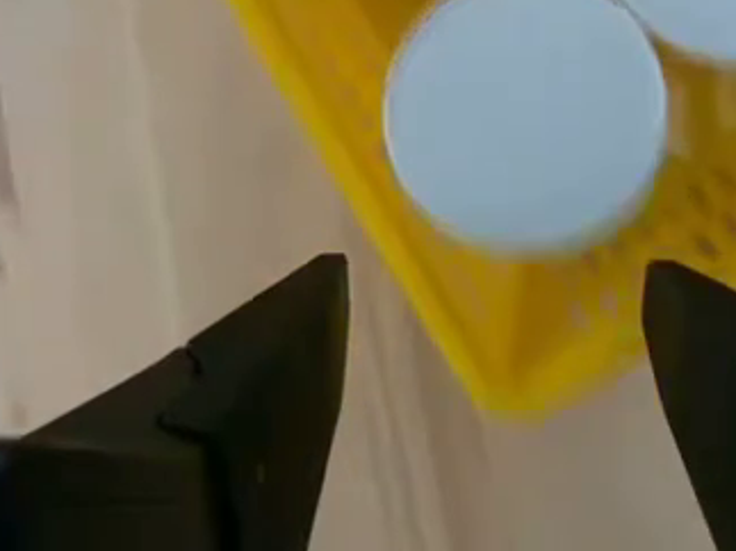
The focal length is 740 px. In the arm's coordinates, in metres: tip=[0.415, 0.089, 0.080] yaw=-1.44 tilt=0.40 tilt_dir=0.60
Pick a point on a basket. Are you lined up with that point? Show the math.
Basket: at (509, 342)
Where the gripper would land: (527, 269)
Error right in the image: about -0.004 m
Error up in the image: about -0.013 m
Image right, in the arm's axes = (cos(yaw), sin(yaw)) = (cos(-1.44), sin(-1.44)) = (0.130, -0.991)
Image up, in the arm's axes = (-sin(yaw), cos(yaw)) = (0.991, 0.130)
Move = error right * image right + error up * image up = -0.004 * (0.130, -0.991) + (-0.013) * (0.991, 0.130) = (-0.013, 0.002) m
Goal = tip + move = (0.415, 0.089) + (-0.013, 0.002) = (0.402, 0.091) m
Length of the move = sqrt((-0.013)^2 + 0.002^2) = 0.013 m
Lined up (within 0.02 m)? 0.013 < 0.02, so yes
